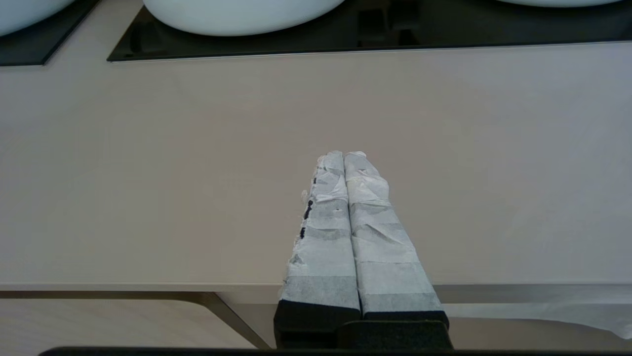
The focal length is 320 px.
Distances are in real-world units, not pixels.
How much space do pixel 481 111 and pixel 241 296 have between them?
0.922 feet

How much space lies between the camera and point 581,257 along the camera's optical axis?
230 mm

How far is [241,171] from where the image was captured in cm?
29.3

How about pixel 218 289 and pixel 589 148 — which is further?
pixel 589 148

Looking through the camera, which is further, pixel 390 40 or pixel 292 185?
pixel 390 40

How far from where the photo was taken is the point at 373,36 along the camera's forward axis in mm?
396

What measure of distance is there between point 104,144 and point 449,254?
33.8 centimetres

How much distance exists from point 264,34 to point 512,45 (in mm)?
300

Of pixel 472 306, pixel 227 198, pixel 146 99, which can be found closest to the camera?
pixel 472 306

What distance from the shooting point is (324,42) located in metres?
0.394

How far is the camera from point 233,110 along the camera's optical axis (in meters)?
0.340

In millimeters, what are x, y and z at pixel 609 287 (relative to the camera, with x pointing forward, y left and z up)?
(218, -201, -71)

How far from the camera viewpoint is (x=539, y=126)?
0.302m

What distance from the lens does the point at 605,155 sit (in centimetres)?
27.8

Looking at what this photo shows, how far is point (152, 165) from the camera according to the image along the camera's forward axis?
304 mm

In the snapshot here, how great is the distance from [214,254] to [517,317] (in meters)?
0.228

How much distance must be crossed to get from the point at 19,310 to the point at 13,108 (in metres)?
0.239

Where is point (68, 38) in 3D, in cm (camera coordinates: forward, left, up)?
(43.6, 34.1, 19.7)

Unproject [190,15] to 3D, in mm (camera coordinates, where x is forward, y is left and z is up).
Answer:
(384, 153, 201)

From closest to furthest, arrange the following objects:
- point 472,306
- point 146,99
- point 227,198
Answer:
point 472,306, point 227,198, point 146,99

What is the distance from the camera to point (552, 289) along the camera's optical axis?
0.221m

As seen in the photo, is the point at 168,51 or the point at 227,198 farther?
the point at 168,51

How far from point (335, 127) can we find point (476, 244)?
0.163 meters
